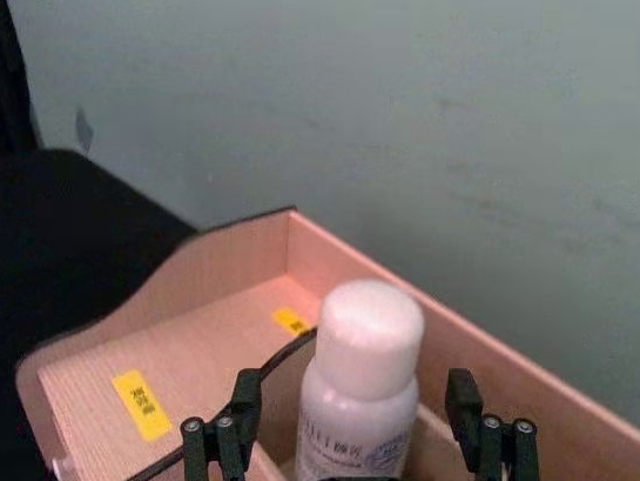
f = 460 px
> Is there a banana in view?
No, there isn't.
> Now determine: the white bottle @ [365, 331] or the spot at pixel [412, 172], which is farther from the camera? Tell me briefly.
the spot at pixel [412, 172]
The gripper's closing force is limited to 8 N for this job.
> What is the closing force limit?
The closing force limit is 8 N.
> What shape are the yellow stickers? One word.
Rectangular
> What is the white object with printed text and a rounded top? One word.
Bottle
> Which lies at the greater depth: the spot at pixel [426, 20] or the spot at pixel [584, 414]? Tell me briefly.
The spot at pixel [426, 20] lies farther out.
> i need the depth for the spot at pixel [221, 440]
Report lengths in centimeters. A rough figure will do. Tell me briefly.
The camera is 13 cm from the spot at pixel [221, 440].
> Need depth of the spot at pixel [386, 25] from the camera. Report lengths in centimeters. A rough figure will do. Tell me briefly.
Roughly 31 cm.
